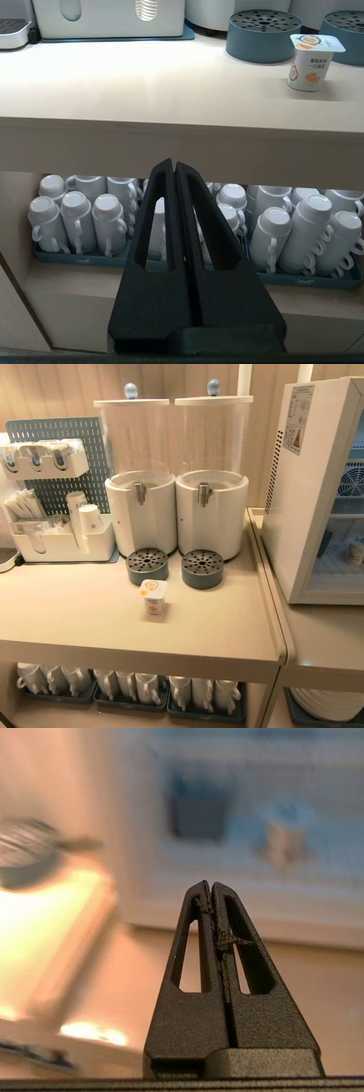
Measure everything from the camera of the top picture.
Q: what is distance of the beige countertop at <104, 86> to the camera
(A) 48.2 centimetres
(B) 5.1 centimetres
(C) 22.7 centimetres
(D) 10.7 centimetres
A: (A) 48.2 centimetres
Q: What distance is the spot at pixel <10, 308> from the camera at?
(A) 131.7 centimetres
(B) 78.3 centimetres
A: (B) 78.3 centimetres
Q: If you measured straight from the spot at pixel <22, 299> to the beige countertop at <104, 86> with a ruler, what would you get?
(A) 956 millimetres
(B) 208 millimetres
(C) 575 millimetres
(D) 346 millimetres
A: (C) 575 millimetres
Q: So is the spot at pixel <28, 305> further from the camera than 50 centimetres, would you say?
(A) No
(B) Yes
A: (B) Yes
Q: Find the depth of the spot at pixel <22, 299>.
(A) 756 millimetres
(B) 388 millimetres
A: (A) 756 millimetres
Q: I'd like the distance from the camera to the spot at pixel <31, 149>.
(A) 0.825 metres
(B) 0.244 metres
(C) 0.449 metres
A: (C) 0.449 metres
